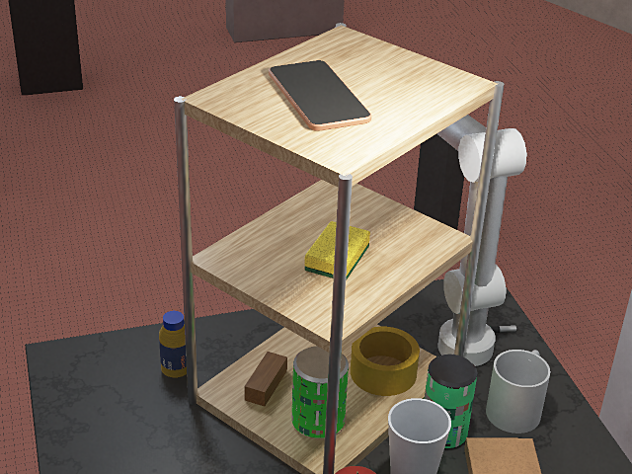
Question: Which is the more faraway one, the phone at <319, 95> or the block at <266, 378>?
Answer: It would be the block.

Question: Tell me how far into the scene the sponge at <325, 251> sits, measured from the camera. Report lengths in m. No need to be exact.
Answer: The sponge at <325, 251> sits about 1.4 m away.

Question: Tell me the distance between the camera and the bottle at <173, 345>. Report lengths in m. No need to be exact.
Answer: 1.5 m or so.

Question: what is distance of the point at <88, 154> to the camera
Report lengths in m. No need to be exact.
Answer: It's 3.5 m away.

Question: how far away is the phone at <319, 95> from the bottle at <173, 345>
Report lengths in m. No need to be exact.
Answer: My estimate is 0.5 m.

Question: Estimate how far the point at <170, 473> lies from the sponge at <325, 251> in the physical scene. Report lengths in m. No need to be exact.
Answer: They're about 0.4 m apart.

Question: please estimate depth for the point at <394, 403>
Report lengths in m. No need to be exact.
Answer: Maybe 1.5 m.

